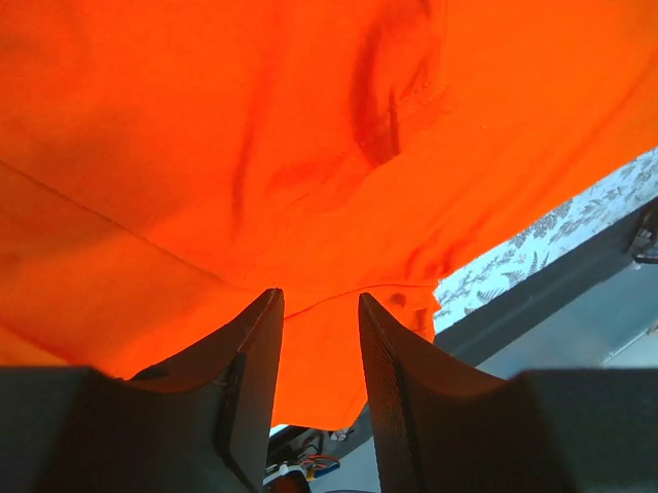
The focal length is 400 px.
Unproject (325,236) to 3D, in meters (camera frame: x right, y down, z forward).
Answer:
(0.003, -0.008, 0.232)

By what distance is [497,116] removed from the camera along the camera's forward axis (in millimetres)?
247

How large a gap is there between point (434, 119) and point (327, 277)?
0.363 feet

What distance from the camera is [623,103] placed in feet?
1.024

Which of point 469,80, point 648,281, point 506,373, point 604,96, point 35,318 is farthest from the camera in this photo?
point 648,281

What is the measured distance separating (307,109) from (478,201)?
0.166 m

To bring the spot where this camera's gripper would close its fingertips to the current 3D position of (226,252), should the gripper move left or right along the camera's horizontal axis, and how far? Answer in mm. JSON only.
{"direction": "left", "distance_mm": 45}

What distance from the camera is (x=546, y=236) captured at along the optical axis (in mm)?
380

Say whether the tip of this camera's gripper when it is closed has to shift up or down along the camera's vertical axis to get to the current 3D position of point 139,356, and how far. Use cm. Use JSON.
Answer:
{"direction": "down", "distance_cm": 3.7}

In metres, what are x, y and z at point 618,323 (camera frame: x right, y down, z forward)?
(0.527, 0.129, 0.706)

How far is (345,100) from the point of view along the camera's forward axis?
18.5cm

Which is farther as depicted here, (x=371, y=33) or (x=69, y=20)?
(x=371, y=33)

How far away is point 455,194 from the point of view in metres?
0.271

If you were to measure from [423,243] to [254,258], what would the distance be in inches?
5.06

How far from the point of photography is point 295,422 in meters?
0.314

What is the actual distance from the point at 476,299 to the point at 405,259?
0.138 meters

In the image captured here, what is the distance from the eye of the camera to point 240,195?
0.187 meters

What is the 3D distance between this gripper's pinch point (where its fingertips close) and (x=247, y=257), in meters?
0.069

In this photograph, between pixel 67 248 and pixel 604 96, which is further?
pixel 604 96

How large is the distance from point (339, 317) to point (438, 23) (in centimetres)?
18.2

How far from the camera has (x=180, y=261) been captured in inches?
7.35

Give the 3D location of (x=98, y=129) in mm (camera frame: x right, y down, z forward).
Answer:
(-80, -43, 143)

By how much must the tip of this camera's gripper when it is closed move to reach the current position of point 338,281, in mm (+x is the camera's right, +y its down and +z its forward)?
(13, 2, 109)

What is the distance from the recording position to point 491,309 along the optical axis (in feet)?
1.357

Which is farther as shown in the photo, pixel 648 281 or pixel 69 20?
pixel 648 281

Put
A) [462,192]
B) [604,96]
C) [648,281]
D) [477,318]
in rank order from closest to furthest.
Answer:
[462,192] → [604,96] → [477,318] → [648,281]

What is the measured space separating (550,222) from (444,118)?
0.678ft
